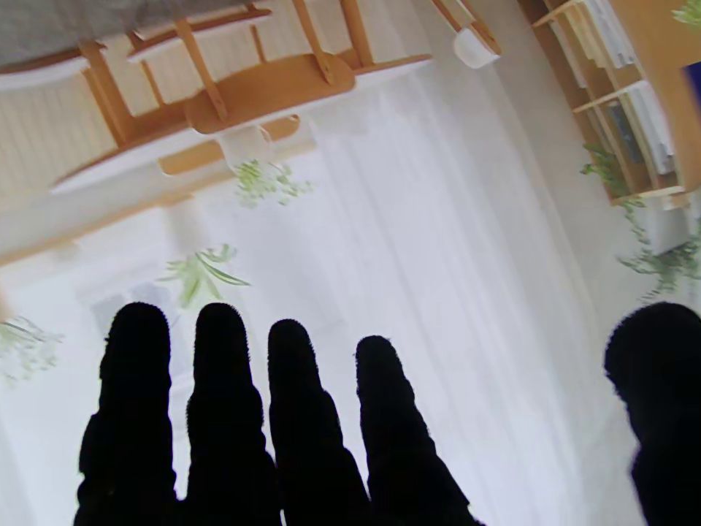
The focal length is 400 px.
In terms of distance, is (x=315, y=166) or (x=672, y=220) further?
(x=672, y=220)

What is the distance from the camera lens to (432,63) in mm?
447

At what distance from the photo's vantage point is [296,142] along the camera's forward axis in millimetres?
409

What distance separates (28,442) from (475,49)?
2.021 feet

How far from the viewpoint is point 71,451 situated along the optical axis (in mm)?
366

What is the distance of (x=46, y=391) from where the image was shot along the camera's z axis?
1.215 feet

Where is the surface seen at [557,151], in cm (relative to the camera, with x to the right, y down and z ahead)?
(23.0, -12.4, 45.1)

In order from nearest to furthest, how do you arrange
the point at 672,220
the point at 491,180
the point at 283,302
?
the point at 283,302
the point at 491,180
the point at 672,220

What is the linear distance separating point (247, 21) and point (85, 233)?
0.903 feet

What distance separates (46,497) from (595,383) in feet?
1.851

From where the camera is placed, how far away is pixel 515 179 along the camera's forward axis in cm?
44.0

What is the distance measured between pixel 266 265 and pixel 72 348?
0.203 meters

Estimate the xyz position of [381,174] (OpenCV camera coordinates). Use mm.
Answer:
(32, -93, 419)

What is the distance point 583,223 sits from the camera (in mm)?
446

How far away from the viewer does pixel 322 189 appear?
16.04 inches

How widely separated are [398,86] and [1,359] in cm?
48.6

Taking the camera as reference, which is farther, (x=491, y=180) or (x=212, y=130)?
(x=491, y=180)

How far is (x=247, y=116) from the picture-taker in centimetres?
40.6

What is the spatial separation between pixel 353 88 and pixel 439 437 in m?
0.371

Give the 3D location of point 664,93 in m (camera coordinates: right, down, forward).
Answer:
(0.373, -0.202, 0.481)

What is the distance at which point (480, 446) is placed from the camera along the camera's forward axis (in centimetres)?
40.3

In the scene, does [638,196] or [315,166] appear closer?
[315,166]

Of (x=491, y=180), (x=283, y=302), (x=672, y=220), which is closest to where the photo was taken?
(x=283, y=302)
